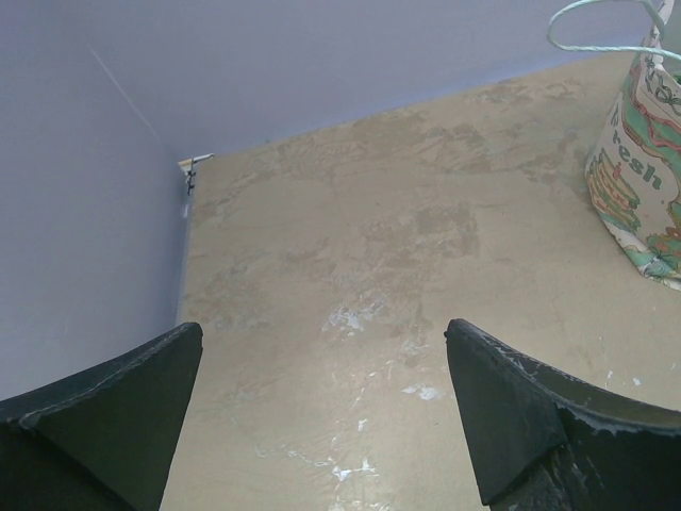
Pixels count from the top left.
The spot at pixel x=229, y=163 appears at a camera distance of 67.8 cm.
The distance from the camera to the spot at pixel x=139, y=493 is 10.2 cm.
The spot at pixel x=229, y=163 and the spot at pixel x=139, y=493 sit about 63.1 cm from each other.
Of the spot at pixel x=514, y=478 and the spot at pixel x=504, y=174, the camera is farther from the spot at pixel x=504, y=174.
